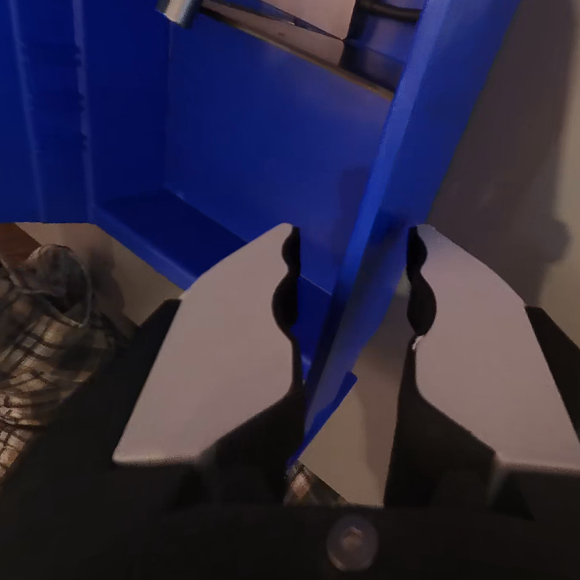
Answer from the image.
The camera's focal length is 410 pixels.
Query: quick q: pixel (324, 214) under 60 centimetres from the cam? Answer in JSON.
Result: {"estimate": true}
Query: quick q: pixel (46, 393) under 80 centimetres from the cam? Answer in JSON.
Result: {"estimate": true}
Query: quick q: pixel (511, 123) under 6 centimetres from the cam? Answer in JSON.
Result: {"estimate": false}
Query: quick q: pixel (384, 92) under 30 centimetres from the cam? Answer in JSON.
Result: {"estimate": true}
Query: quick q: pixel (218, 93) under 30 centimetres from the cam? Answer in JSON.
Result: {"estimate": true}
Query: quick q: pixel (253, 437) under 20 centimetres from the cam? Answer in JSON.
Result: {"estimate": true}
